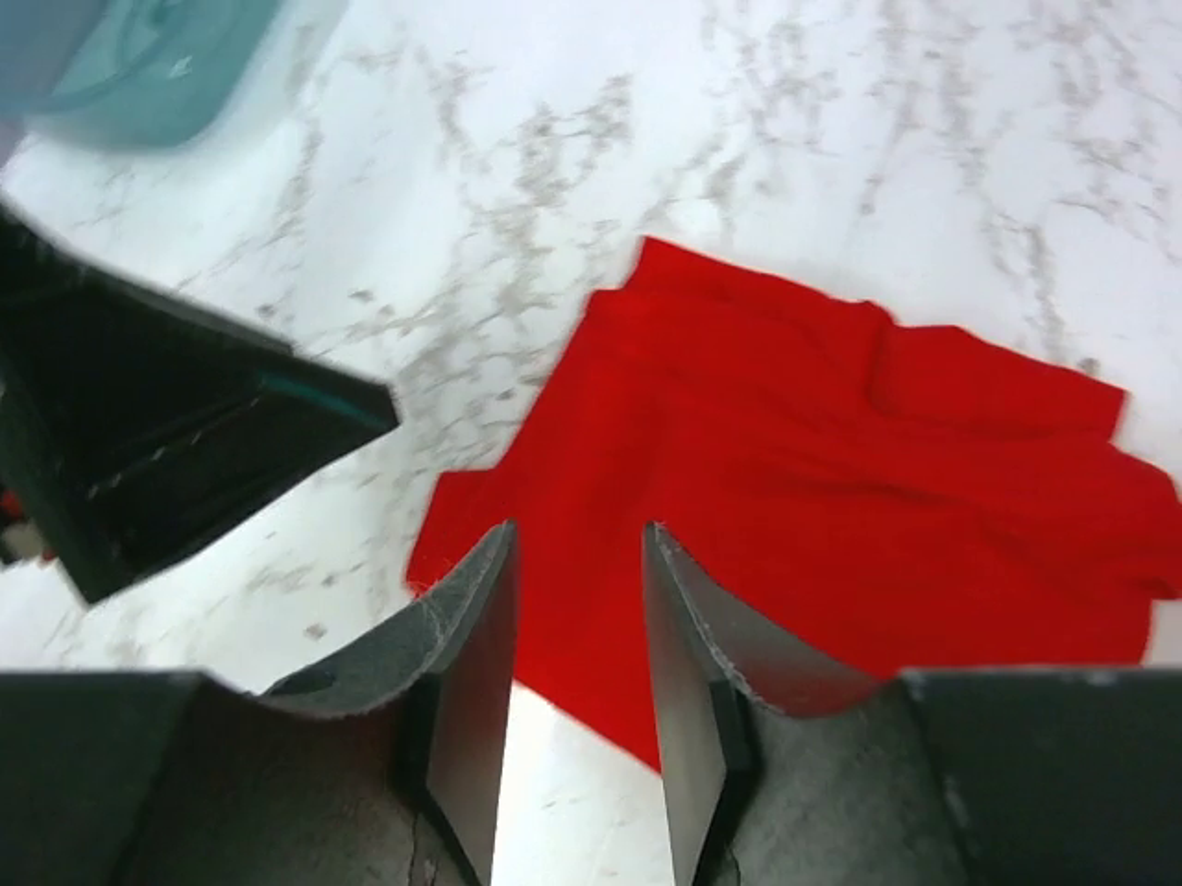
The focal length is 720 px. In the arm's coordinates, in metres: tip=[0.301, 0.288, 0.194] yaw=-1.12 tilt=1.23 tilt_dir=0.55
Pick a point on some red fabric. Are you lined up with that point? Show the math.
Red fabric: pixel (916, 497)
Where the gripper would land if lowered straight down: (687, 629)
Offset right in the picture ≈ 0.095 m
Offset up in the picture ≈ 0.044 m
Picture right, in the arm's axes = (cos(yaw), sin(yaw)) = (cos(-1.12), sin(-1.12)) = (0.436, -0.900)
Picture up, in the arm's axes = (-sin(yaw), cos(yaw)) = (0.900, 0.436)
Move = offset right × picture right + offset up × picture up = 0.095 × (0.436, -0.900) + 0.044 × (0.900, 0.436) = (0.081, -0.066) m
Target = tip + move = (0.301, 0.288) + (0.081, -0.066) = (0.382, 0.222) m
Length of the move = √(0.081² + (-0.066)²) = 0.104 m
Lined up (within 0.02 m)? 0.104 ≥ 0.02, so no
